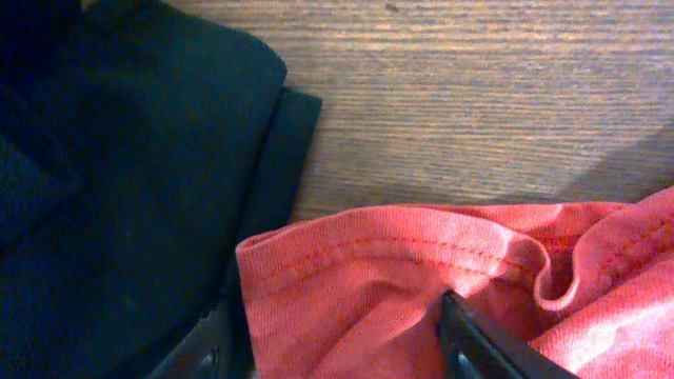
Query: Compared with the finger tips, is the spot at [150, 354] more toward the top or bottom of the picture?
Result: bottom
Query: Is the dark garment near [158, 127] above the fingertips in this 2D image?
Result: yes
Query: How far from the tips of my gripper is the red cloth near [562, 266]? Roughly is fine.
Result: 7 cm
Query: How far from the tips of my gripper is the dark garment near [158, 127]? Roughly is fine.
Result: 7 cm
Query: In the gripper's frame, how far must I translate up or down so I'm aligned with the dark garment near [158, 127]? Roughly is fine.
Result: up: 5 cm
